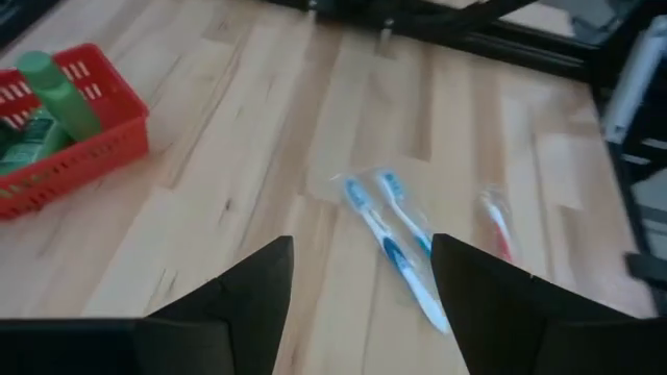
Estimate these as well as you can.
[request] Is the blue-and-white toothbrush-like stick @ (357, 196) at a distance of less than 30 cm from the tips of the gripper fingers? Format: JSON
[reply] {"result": true}
